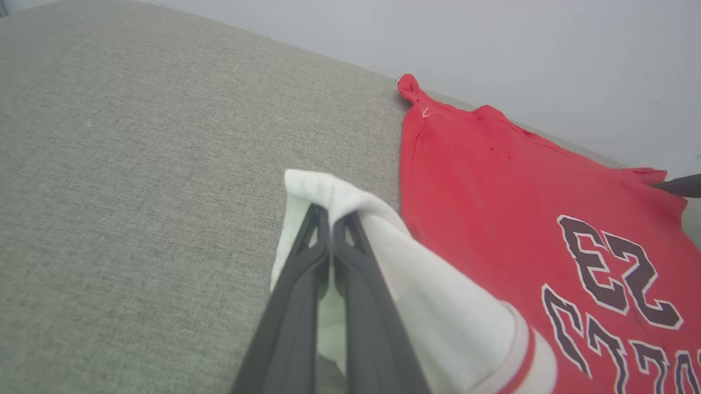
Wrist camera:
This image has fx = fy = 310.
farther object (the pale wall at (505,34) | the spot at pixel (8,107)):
pale wall at (505,34)
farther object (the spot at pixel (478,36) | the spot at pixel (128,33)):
spot at pixel (478,36)
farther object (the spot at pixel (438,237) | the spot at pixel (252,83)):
spot at pixel (252,83)
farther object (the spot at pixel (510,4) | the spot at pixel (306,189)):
spot at pixel (510,4)
